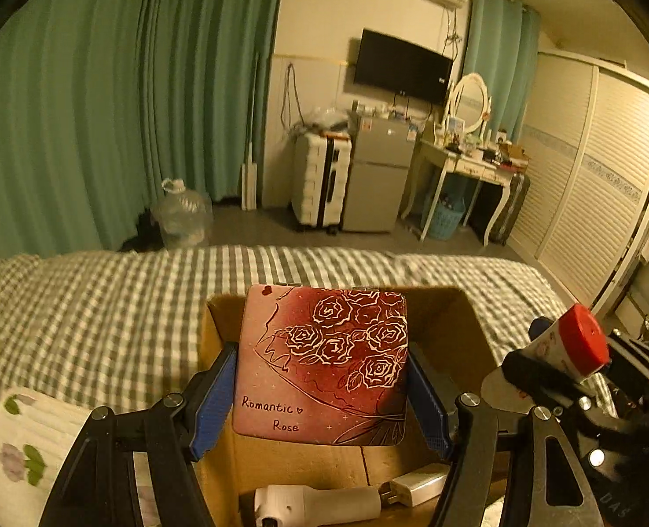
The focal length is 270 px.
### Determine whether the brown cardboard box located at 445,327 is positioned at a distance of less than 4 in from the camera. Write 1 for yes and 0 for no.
0

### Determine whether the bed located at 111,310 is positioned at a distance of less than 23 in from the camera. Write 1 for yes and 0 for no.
1

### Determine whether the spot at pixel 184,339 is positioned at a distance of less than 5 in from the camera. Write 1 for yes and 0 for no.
0

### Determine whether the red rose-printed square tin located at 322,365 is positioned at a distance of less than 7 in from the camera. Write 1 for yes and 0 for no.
1

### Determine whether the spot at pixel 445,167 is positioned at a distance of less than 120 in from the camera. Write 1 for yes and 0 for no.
1

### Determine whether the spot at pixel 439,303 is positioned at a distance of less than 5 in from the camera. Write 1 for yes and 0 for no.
0

